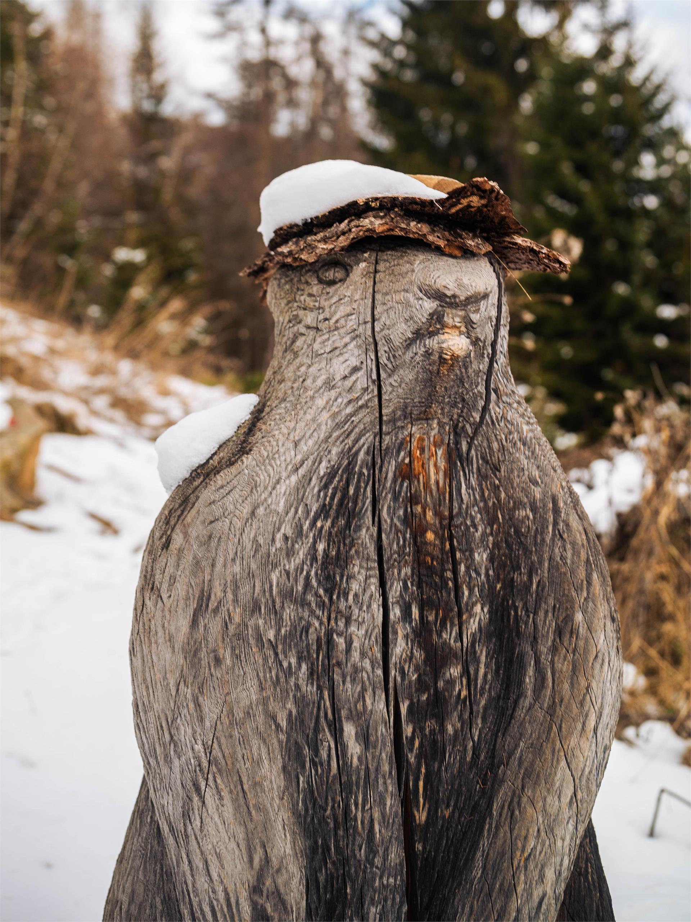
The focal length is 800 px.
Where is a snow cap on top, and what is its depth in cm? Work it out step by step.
Location: (331, 190)
Edge pixels: (259, 203), (443, 192)
Span in the image = √((443 - 259)² + (203 - 192)²) = 184 px
Real span ≈ 16.4 cm
Depth = focal length · real span / span in the image = 800 · 16.4 / 184 = 71.3 cm
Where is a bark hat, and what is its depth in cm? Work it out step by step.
Location: (390, 210)
Edge pixels: (262, 207), (569, 263)
Span in the image = √((569 - 262)² + (263 - 207)²) = 312 px
Real span ≈ 27.4 cm
Depth = focal length · real span / span in the image = 800 · 27.4 / 312 = 70.3 cm
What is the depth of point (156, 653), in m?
0.69
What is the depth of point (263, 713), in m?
0.65
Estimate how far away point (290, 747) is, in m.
0.65
